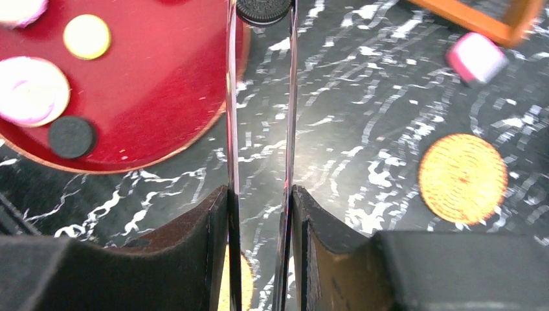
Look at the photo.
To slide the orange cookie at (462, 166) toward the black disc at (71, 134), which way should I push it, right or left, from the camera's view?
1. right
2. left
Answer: 2.
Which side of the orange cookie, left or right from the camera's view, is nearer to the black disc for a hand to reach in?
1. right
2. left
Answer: 2.
